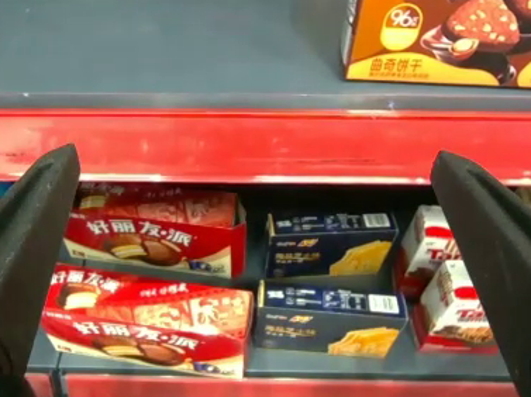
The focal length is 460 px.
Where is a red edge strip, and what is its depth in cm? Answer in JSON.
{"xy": [199, 147], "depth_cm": 25.7}
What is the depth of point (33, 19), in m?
0.32
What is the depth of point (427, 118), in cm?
24.3
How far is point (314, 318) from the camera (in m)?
0.52
